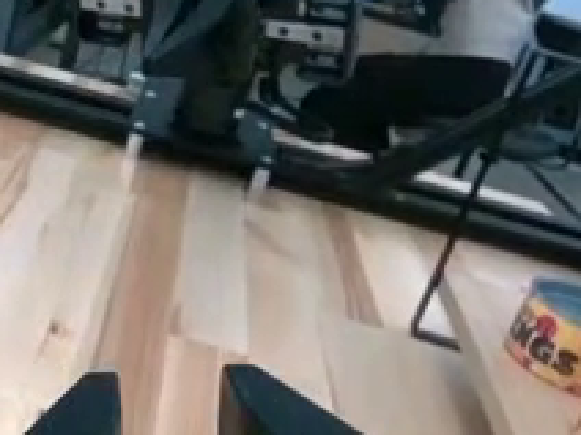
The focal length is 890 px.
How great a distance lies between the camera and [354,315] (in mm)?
578

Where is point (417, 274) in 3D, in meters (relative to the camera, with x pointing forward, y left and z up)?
(0.683, -0.088, -0.043)

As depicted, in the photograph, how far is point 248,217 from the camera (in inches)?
26.82

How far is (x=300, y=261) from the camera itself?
0.632 metres

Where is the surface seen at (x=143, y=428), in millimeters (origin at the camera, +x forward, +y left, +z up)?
(389, 65, -94)

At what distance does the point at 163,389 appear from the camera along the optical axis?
1.389ft

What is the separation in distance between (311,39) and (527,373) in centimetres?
22.7

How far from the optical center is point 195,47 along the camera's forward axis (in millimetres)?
532

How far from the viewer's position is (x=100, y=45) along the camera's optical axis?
588 mm

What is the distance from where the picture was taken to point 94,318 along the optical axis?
46.2cm

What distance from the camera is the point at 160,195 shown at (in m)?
0.665

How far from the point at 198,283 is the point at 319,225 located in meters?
0.186

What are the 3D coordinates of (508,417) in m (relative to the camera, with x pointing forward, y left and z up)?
(0.425, -0.094, -0.090)

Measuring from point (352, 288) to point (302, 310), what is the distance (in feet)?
0.221

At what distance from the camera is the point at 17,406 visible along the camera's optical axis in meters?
0.370
